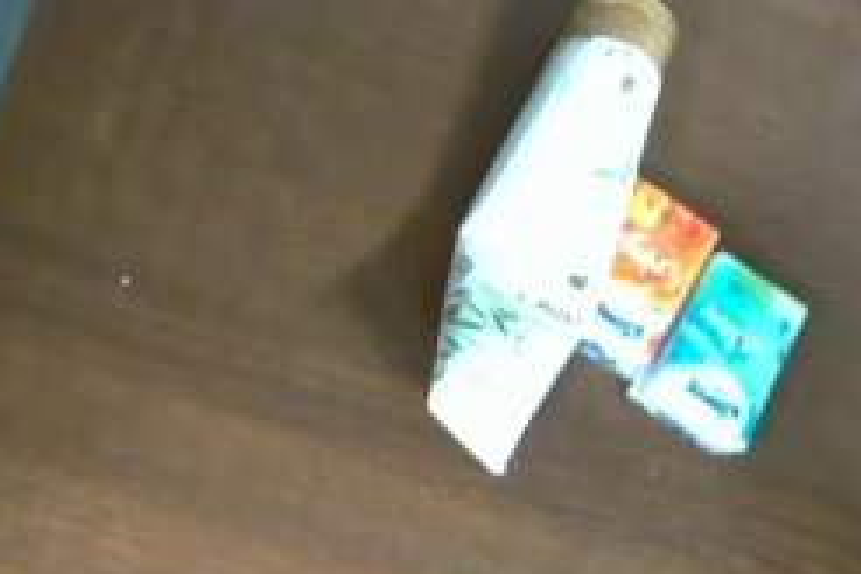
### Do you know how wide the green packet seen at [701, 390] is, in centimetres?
That'd be about 5.0 cm.

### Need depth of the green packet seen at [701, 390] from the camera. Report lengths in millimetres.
The green packet seen at [701, 390] sits about 487 mm away.

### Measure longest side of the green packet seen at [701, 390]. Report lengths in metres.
About 0.078 m.

